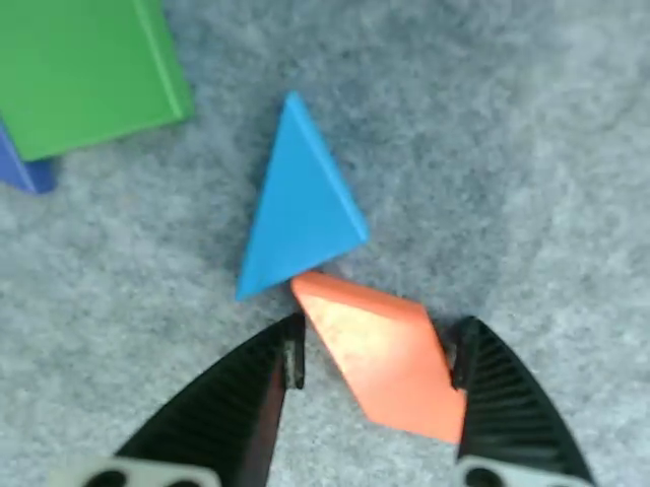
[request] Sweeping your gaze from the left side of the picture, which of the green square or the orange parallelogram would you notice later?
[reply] the orange parallelogram
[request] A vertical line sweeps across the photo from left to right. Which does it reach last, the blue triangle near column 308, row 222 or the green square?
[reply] the blue triangle
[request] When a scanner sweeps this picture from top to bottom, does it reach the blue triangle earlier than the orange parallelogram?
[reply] yes
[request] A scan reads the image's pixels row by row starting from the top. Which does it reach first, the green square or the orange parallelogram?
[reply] the green square
